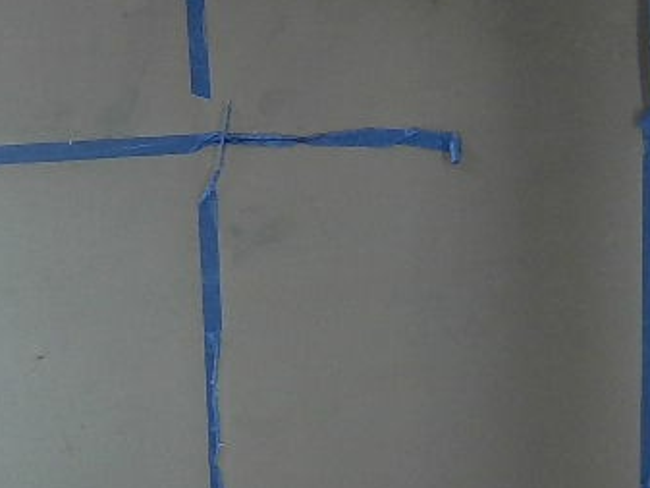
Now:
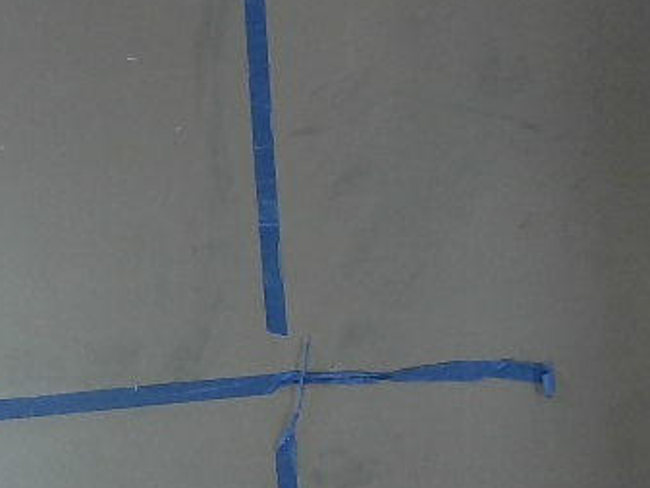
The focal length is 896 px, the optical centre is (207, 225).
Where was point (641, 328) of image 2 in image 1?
[546, 103]
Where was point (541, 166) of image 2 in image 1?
out of view
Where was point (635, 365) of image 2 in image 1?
[540, 138]
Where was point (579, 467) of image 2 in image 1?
[484, 233]
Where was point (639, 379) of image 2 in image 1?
[543, 151]
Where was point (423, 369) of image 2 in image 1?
[337, 134]
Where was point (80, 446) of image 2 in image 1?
[18, 194]
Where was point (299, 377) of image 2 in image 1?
[221, 137]
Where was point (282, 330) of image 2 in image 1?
[206, 93]
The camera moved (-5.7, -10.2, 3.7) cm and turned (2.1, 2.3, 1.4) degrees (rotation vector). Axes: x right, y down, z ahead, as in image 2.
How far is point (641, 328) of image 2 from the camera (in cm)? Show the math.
In image 1: (546, 103)
Lens distortion: small
Corrected for the turn = (546, 103) rotated by (-2.1, -2.3, -1.4) degrees = (501, 130)
Shift in y = 130 - 328 = -198 px
Pixels from centre = 130 - 225 = -95 px
Depth = (focal length * move down - pixels from centre * move ahead) / shift = (896 * (-10.2) - (-95) * 3.7) / (-198) = (-9139.2 - (-351.5)) / (-198) = -8787.7 / (-198) = 44.4 cm
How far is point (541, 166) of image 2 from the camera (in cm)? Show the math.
In image 1: out of view, so can't triangulate
Depth by eye ≈ 43.5 cm
